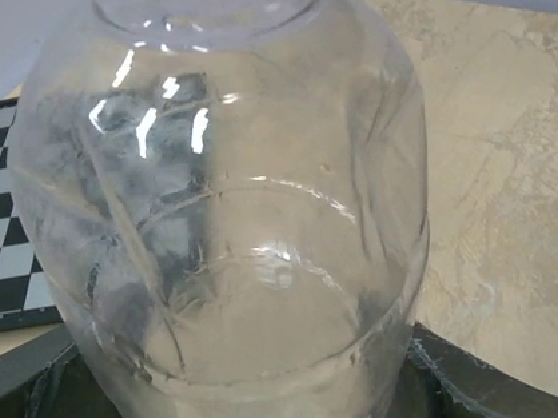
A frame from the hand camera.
In this photo, does point (546, 334) lie less than 60 cm from the point the shot was taken from?
a: Yes
b: No
Answer:
a
In three-dimensional space, how far apart are point (541, 6) and point (555, 6)?
a: 3.4 cm
b: 15.6 cm
c: 1.6 cm
d: 7.3 cm
Answer:
c
Say the depth of point (7, 249).
a: 31.8 cm
b: 13.8 cm
c: 48.3 cm
d: 20.9 cm
Answer:
c
